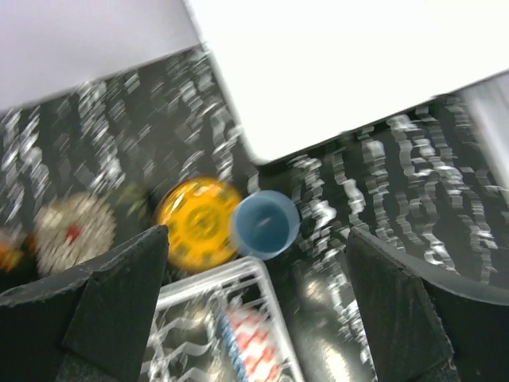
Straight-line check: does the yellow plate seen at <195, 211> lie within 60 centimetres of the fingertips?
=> yes
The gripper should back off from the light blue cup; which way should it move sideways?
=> left
